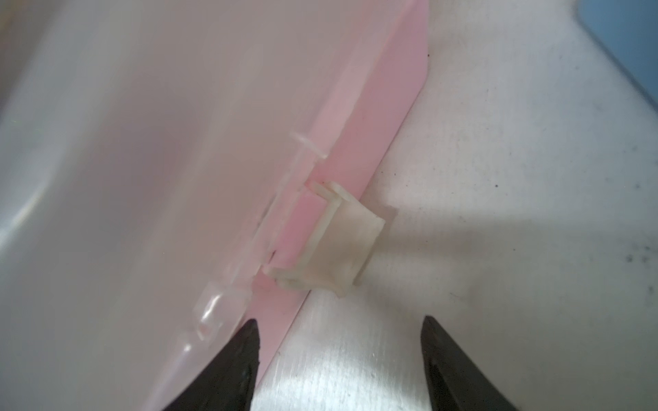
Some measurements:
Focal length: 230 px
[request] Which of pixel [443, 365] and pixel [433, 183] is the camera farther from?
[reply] Pixel [433, 183]
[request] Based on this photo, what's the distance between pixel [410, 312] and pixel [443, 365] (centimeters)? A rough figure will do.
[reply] 5 centimeters
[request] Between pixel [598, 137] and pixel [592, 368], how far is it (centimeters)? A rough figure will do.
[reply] 10 centimeters
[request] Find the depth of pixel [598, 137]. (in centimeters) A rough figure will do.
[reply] 11 centimeters
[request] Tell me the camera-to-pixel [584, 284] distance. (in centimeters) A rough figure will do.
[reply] 10 centimeters
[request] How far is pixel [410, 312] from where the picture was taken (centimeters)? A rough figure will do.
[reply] 13 centimeters
